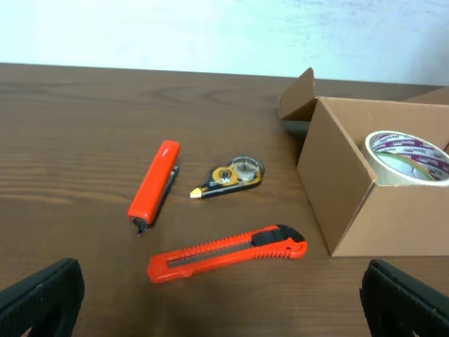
Moving straight along its axis, the tool tip reaches the level of the box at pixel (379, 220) after 13.7 cm.
To center on the box, the arm must translate right.
